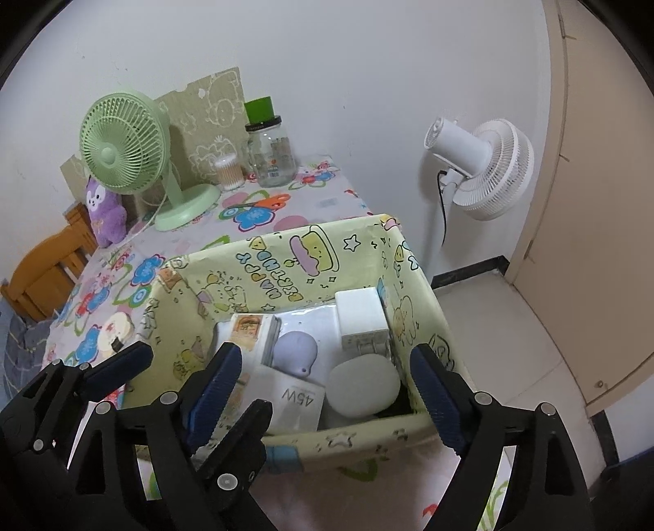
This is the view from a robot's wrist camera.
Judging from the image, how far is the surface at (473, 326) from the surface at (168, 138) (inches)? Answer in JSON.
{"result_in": 47.7}
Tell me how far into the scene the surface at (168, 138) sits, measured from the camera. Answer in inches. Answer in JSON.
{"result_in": 12.7}
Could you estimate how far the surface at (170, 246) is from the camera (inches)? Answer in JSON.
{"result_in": 15.8}
